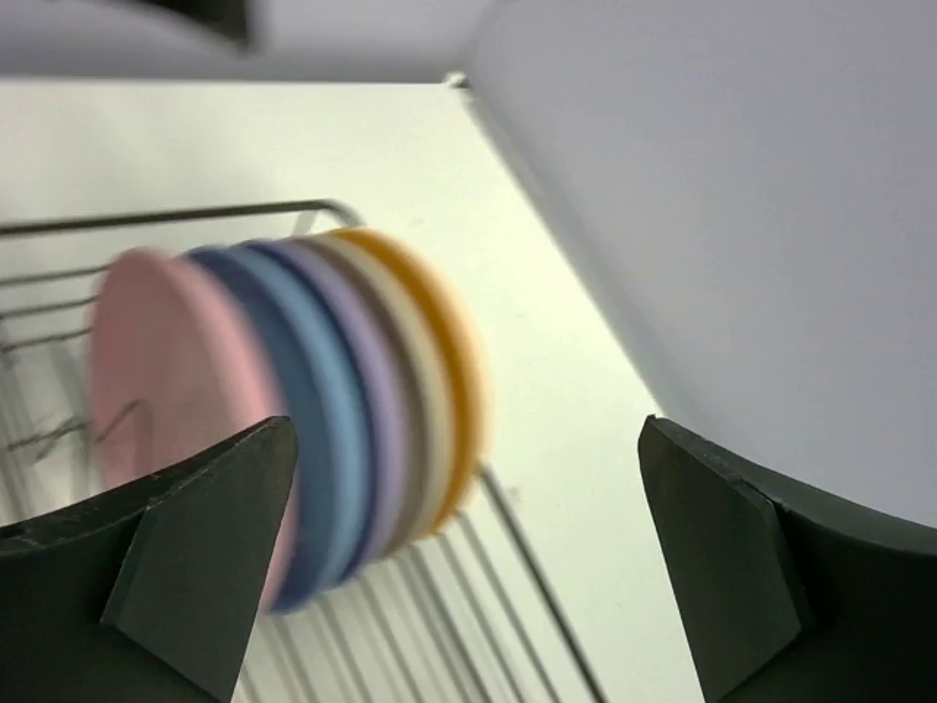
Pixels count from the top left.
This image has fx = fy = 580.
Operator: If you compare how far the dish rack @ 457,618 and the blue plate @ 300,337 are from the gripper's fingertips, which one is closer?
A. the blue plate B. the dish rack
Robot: A
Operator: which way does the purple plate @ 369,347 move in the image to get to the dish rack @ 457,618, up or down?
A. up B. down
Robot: B
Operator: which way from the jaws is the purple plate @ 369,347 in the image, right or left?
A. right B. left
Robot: B
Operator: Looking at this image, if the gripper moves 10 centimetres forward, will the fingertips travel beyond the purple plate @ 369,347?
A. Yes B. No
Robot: A
